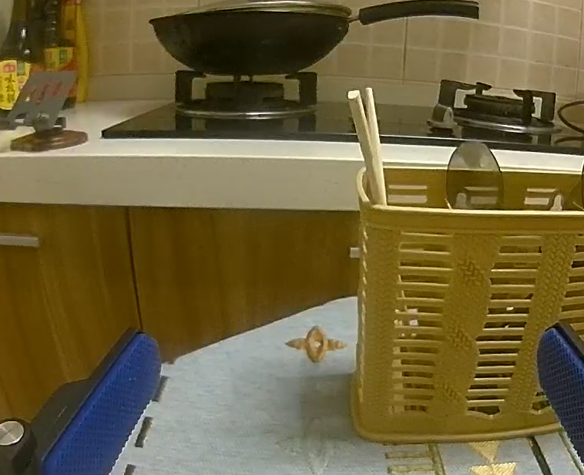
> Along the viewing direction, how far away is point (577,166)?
Close to 17.8 in.
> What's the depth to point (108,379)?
3.4 in or so.
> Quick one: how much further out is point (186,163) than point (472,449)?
It's 7.3 in deeper.
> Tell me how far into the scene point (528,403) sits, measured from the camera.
Looks like 9.2 in.
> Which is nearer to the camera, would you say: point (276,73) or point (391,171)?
That would be point (391,171).
